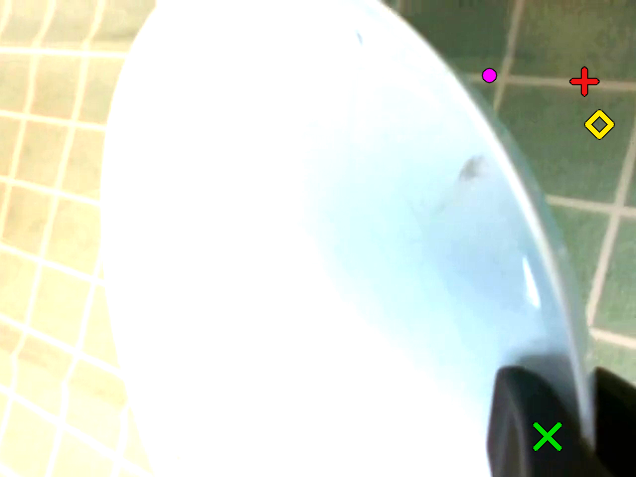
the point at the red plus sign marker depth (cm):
22.3
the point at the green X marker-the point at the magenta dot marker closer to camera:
point at the green X marker
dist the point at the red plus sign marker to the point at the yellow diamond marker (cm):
1.7
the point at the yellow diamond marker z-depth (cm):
22.0
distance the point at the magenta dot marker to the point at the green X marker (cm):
18.4
